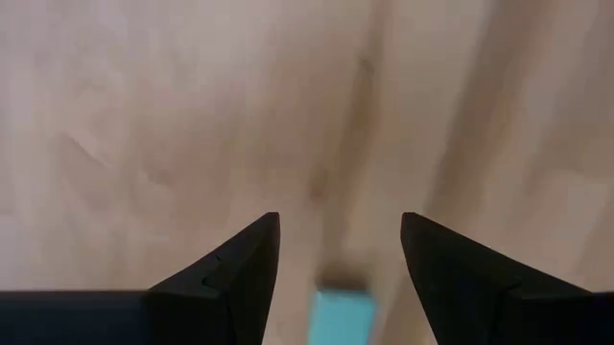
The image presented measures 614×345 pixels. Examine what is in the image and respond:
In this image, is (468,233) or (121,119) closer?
(121,119)

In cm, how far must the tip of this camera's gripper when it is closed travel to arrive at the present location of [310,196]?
4.0

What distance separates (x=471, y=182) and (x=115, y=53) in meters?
0.166

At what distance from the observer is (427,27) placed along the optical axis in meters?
0.127

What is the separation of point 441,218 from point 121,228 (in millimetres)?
155

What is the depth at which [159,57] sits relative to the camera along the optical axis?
123 mm

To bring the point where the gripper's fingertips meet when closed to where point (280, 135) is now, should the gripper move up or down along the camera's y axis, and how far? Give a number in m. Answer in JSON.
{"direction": "up", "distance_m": 0.037}

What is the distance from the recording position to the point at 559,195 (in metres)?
0.157

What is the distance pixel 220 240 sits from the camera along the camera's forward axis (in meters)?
0.151

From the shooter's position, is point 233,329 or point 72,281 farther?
point 72,281

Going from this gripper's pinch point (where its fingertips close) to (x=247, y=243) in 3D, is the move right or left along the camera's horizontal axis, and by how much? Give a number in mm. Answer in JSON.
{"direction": "left", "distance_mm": 26}

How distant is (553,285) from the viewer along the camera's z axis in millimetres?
58

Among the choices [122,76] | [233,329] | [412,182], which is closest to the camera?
[233,329]

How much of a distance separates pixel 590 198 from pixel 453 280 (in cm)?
14.2

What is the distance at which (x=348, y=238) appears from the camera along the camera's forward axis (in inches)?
6.13

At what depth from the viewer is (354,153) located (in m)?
0.142

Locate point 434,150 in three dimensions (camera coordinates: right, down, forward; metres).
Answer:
(0.058, -0.012, 0.144)

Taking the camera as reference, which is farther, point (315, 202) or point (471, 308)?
point (315, 202)

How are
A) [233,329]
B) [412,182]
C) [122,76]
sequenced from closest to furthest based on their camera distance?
[233,329]
[122,76]
[412,182]

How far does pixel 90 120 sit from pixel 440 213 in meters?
0.165

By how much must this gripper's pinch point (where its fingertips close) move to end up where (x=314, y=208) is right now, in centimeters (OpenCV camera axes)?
(-0.8, -0.4, 4.0)

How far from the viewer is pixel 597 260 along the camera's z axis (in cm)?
17.2

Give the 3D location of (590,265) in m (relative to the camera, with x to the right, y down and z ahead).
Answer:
(0.158, 0.050, 0.172)

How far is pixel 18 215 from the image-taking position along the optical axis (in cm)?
13.9

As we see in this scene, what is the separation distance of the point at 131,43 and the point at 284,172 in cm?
8.0

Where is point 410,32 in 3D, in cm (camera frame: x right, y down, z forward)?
(4.1, -5.9, 12.7)

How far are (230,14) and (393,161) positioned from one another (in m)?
0.093
